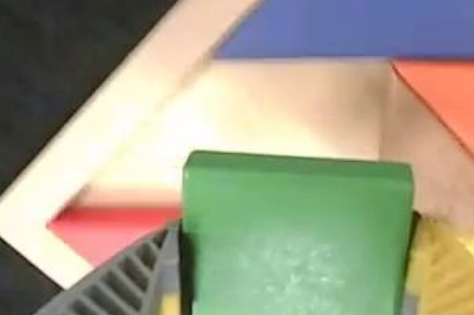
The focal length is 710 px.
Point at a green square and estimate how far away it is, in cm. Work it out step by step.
Location: (297, 240)
Endpoints: (191, 253), (404, 266)
Size in the image = √((404 - 191)² + (266 - 253)²) = 213 px
Real size ≈ 3.6 cm
Distance = focal length · real size / size in the image = 710 · 3.6 / 213 = 12.0 cm
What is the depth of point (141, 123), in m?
0.148
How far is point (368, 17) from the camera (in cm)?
13.7
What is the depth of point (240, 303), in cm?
12.3
